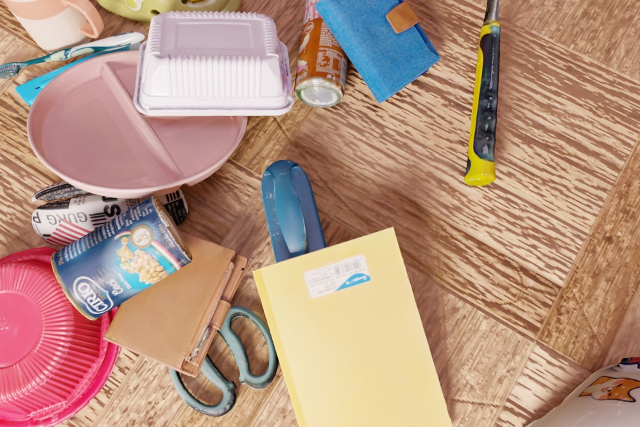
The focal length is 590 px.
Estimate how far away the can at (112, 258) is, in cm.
56.4
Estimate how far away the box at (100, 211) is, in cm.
64.0
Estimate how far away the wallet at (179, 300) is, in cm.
59.5
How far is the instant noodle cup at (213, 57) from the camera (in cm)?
65.0
